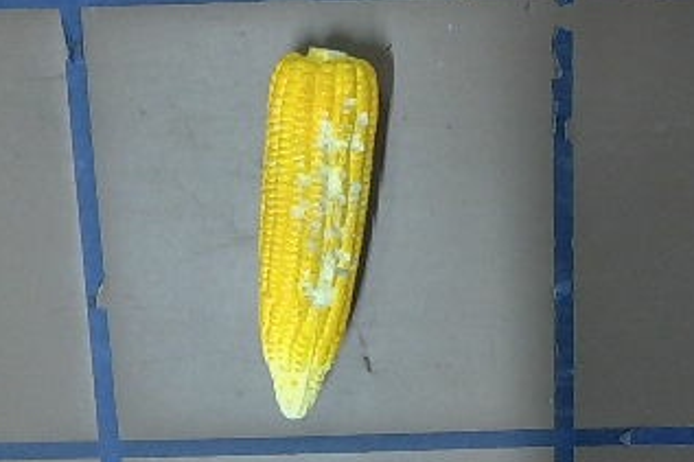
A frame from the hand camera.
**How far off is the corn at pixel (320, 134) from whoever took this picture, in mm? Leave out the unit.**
464

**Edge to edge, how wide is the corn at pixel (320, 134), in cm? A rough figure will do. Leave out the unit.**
5

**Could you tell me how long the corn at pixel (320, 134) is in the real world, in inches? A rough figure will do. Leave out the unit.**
7

